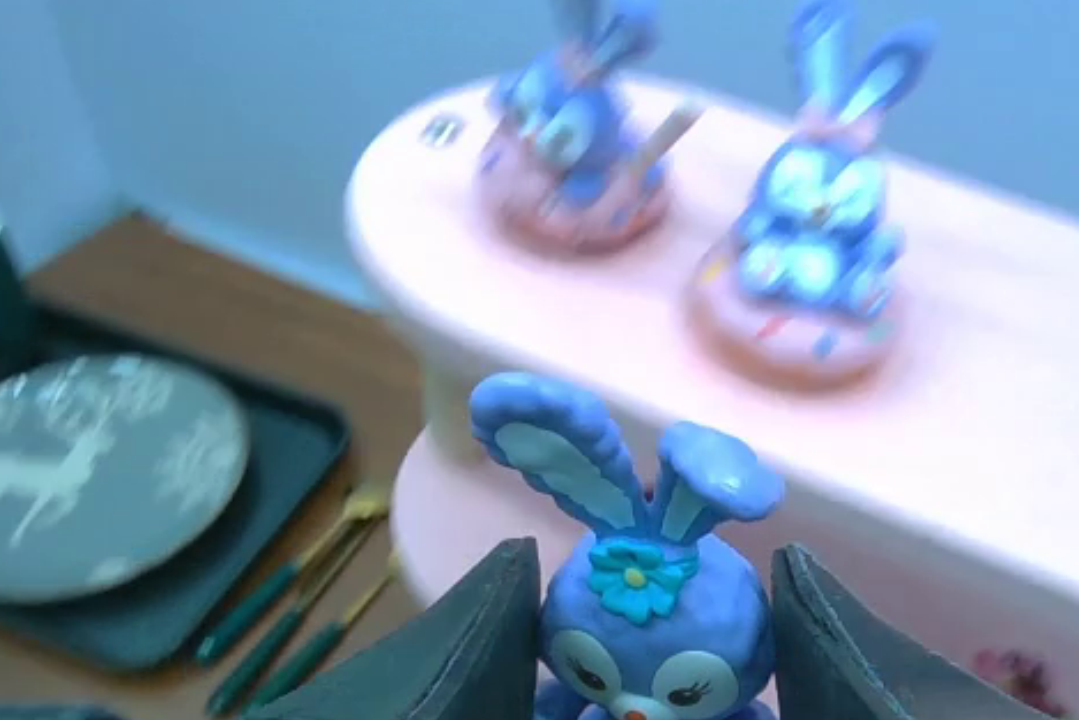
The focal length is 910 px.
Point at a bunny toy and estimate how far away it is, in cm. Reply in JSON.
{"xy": [792, 288], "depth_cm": 24.4}
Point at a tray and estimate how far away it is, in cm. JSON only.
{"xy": [132, 626], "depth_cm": 56.0}
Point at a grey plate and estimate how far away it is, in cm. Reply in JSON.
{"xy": [86, 465], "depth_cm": 62.8}
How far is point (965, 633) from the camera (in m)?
0.410
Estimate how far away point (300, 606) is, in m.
0.582
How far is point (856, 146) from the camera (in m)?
0.252
